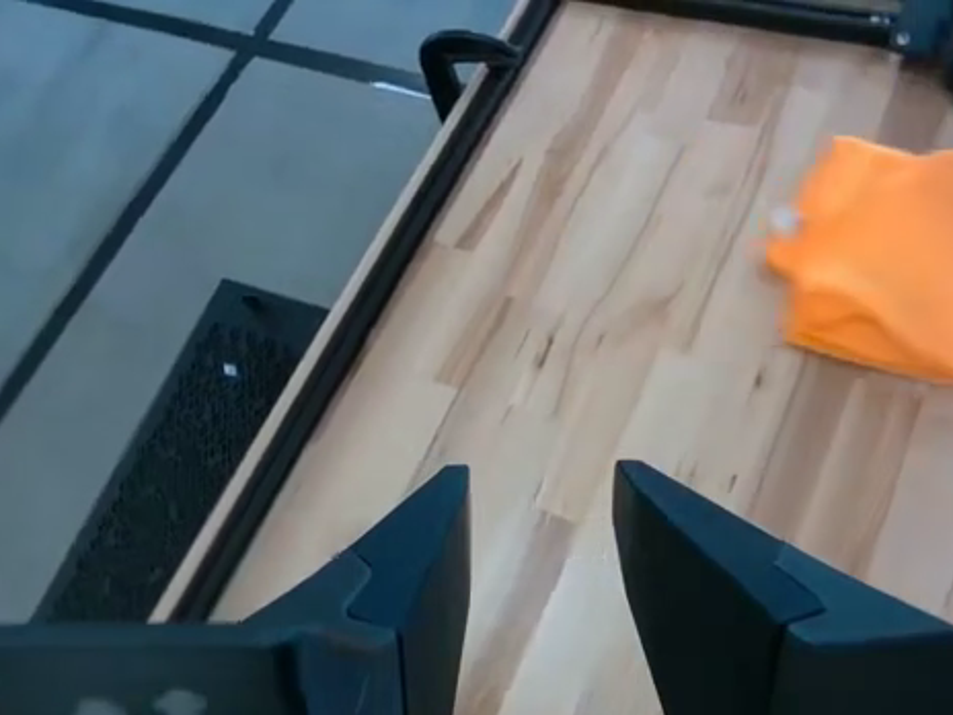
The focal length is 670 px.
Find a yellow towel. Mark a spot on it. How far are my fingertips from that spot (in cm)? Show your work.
Where the fingertips would meet: pixel (538, 493), depth ≈ 11.0 cm
Yellow towel: pixel (947, 247), depth ≈ 41.7 cm
Forward = object depth - fingertip depth = 41.7 - 11.0 = 30.7 cm
Right of the fingertips ≈ 28.8 cm
Down from the fingertips ≈ -10.1 cm
Straight-line distance = √(forward² + right² + down²) = √(30.7² + 28.8² + (-10.1)²) = 43.3 cm
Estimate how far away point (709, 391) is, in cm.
48.2
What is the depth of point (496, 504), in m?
0.486
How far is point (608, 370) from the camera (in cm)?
50.5
